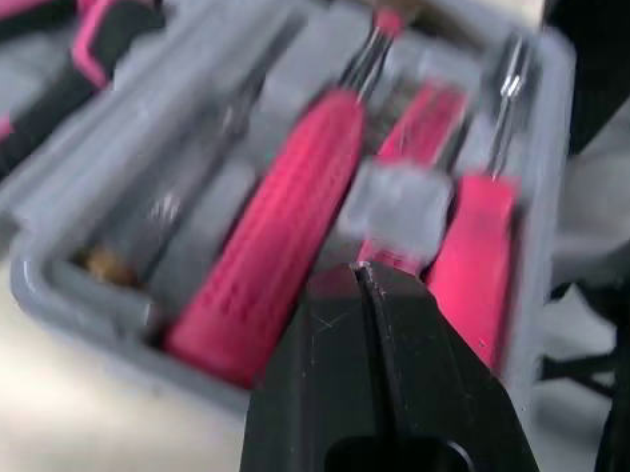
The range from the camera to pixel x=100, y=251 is 120 millimeters.
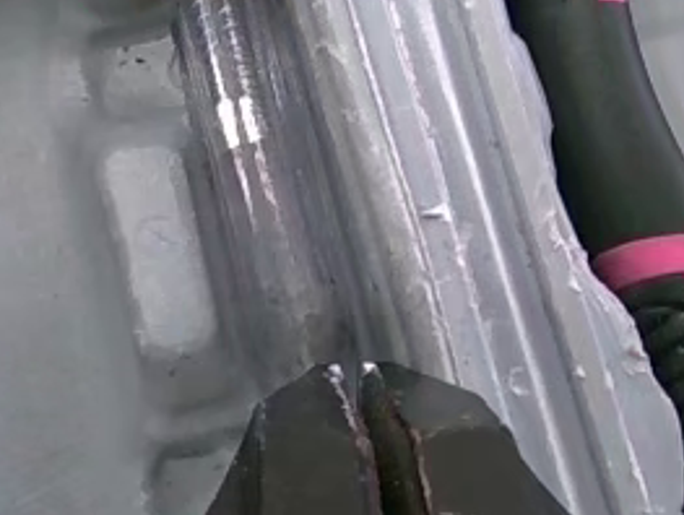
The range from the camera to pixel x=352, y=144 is 109 millimeters.
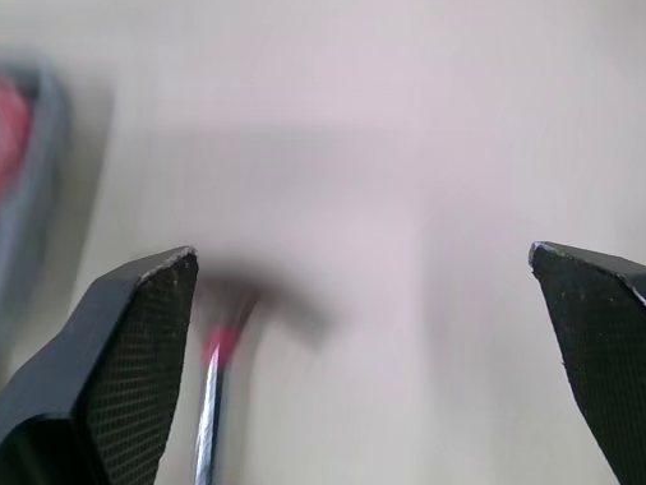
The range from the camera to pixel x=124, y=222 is 192 millimeters.
